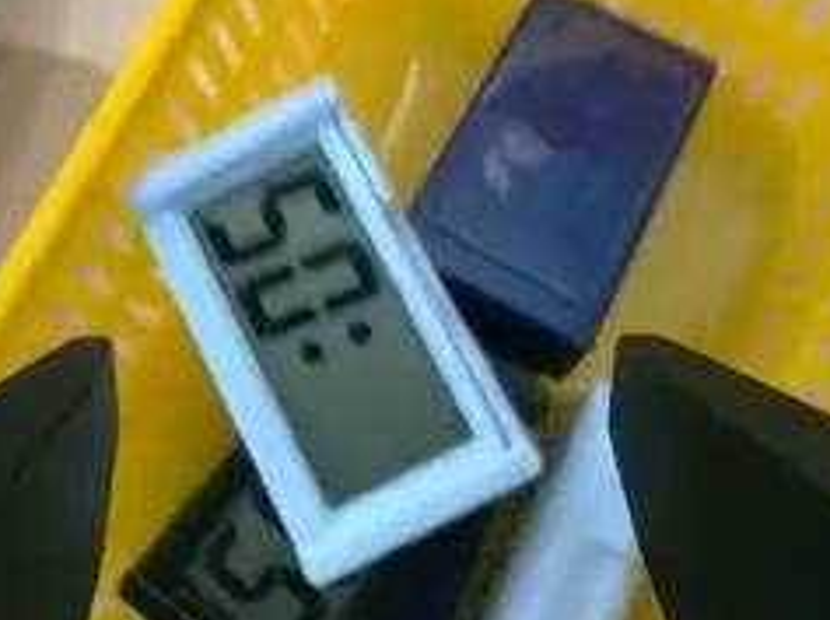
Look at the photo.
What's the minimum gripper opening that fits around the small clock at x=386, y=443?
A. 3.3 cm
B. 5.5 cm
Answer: A
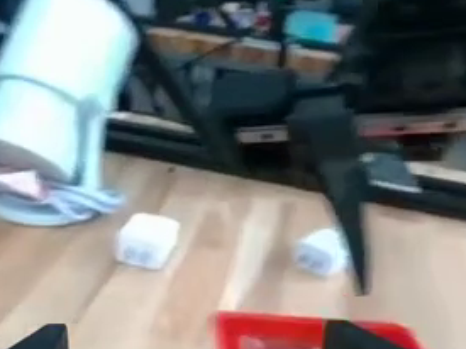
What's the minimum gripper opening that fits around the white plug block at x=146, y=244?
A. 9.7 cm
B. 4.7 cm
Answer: B
